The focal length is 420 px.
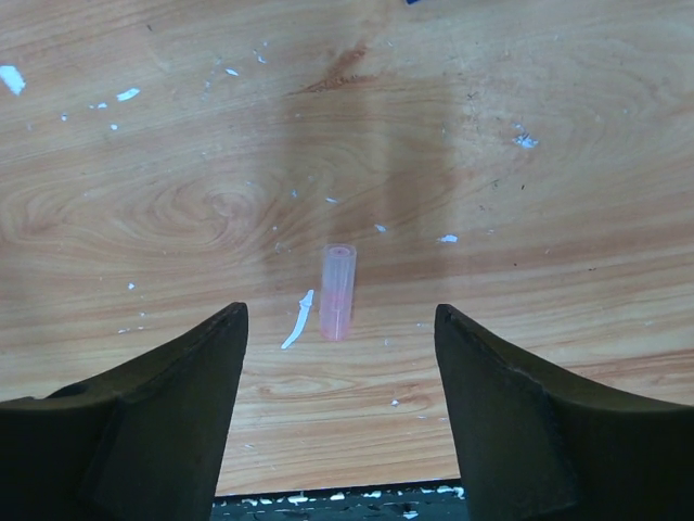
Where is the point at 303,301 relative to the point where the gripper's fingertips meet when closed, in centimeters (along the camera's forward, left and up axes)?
(2.8, 1.1, 0.2)

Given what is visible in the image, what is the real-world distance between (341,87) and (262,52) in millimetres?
27

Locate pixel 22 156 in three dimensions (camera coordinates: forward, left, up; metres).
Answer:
(0.157, 0.121, 0.038)

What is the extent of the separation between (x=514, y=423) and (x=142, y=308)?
0.160m

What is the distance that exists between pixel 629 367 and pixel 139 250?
213 mm

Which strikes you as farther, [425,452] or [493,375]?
[425,452]

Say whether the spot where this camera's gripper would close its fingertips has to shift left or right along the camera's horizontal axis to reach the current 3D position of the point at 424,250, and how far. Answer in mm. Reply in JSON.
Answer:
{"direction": "right", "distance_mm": 37}

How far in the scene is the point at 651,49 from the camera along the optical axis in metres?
0.128

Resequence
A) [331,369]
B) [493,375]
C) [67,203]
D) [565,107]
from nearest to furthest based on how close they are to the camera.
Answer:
1. [493,375]
2. [565,107]
3. [67,203]
4. [331,369]

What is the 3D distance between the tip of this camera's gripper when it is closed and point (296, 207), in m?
0.041

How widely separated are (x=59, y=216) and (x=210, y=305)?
0.227 ft

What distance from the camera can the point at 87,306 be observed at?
18.6 centimetres

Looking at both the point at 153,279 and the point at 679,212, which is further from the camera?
the point at 153,279

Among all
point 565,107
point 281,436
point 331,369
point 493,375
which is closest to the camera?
point 493,375

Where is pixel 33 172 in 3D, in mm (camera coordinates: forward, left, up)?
(160, 119, 33)

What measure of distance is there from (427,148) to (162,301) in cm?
12.7

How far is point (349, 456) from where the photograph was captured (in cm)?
21.7

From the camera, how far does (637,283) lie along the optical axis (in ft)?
0.534

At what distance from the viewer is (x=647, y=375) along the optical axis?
7.15 inches

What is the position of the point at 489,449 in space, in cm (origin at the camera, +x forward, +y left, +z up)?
(9.4, -3.3, -4.3)

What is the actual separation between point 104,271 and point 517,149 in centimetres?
17.0

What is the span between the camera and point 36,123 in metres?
0.151

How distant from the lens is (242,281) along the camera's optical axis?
0.175 metres

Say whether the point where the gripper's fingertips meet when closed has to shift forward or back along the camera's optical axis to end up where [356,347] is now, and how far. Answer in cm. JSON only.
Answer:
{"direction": "forward", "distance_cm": 3.7}

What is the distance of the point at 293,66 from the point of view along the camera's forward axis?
13.7cm

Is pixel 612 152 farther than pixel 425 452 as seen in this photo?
No

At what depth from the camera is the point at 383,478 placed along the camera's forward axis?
0.731 feet
